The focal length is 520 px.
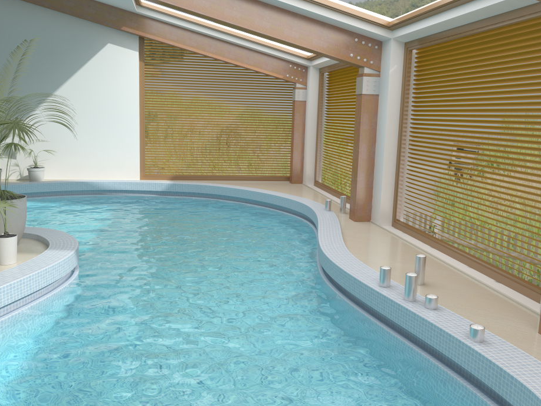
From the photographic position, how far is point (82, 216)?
33.1 feet

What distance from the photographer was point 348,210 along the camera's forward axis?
1030 centimetres

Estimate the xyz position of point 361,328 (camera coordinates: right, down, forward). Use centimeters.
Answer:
(90, 124, 520)

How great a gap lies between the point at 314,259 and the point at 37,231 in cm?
397

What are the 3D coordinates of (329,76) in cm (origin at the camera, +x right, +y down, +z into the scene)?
(151, -325, 1346)

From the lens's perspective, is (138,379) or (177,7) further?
(177,7)

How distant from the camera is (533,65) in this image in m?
5.82

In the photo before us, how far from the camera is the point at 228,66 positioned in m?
14.0

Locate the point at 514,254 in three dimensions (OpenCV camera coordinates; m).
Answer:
(6.86, 1.44, 14.90)

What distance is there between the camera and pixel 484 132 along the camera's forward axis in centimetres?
670

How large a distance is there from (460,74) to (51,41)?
32.4 feet

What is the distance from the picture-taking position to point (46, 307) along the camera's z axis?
5447mm

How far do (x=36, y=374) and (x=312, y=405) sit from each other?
7.08ft

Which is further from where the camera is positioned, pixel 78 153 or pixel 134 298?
pixel 78 153

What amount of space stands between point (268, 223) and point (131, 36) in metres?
6.42

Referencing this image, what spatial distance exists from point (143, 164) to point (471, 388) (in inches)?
435

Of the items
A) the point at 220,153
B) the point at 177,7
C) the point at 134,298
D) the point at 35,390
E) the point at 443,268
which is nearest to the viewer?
the point at 35,390

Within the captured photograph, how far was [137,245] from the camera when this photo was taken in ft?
26.5

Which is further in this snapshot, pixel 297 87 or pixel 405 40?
pixel 297 87

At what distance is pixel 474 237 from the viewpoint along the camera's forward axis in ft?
52.3

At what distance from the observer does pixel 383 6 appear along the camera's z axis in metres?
17.4

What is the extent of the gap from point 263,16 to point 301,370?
19.4ft

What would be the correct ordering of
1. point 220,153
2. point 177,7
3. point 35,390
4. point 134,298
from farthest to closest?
point 220,153, point 177,7, point 134,298, point 35,390
